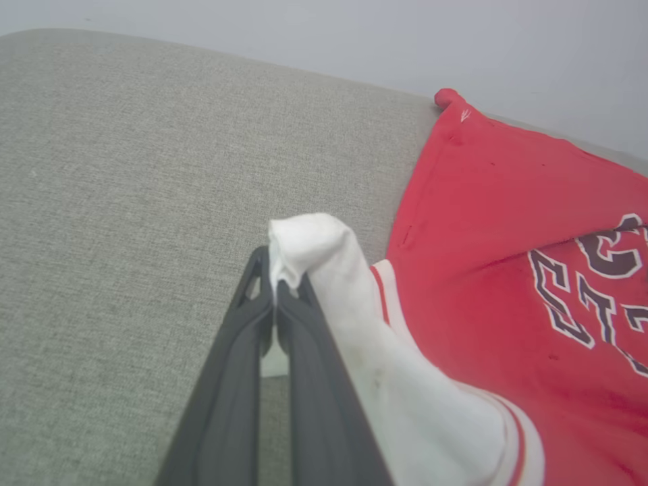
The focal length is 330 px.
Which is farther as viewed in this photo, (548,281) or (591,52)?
(591,52)

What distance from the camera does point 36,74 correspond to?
24.1 cm

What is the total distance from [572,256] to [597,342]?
66 millimetres

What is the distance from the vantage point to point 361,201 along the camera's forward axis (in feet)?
0.73

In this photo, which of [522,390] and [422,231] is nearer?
[522,390]

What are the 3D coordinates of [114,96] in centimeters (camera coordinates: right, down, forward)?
(-16.7, -11.8, 24.0)

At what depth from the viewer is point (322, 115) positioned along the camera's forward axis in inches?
11.40

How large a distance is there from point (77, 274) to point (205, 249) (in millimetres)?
62

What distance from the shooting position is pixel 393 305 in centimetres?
17.4

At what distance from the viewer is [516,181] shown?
0.28 metres

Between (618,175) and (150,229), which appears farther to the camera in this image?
(618,175)

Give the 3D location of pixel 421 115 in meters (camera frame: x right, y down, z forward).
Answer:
(0.097, -0.129, 0.339)

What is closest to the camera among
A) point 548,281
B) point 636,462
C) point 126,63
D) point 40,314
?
point 40,314

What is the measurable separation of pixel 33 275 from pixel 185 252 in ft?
0.23

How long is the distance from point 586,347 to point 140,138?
0.981 ft

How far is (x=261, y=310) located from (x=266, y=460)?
0.279 feet

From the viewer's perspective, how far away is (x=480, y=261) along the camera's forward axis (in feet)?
0.69

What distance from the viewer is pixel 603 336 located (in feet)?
0.66

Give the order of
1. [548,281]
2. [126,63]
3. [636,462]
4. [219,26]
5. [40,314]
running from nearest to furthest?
[40,314] → [636,462] → [548,281] → [126,63] → [219,26]

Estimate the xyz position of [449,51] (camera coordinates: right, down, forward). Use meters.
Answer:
(0.195, -0.298, 0.522)

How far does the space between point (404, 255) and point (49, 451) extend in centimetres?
18.8

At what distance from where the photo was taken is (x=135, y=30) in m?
0.49

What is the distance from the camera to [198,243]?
17.2cm
